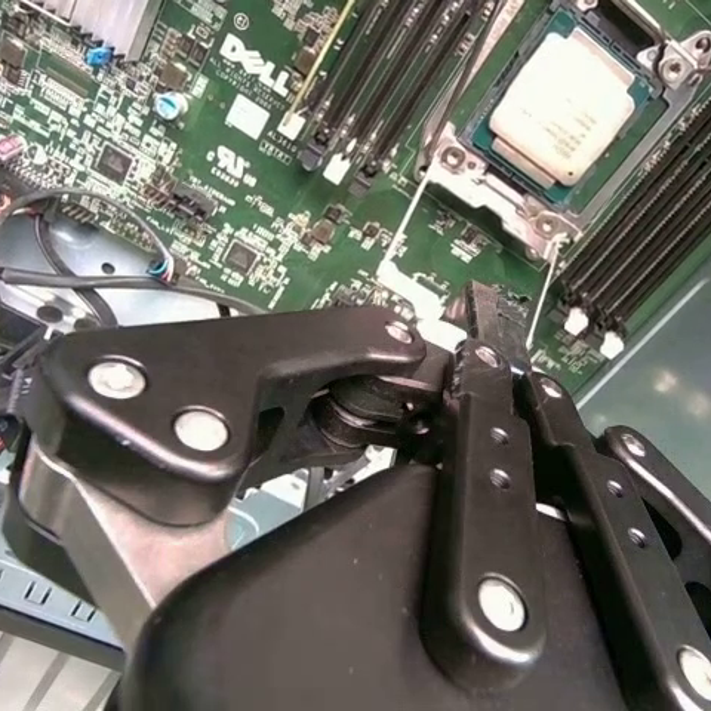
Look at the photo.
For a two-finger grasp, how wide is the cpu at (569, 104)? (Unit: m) about 0.043m
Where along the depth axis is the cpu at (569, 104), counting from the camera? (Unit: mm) about 210mm
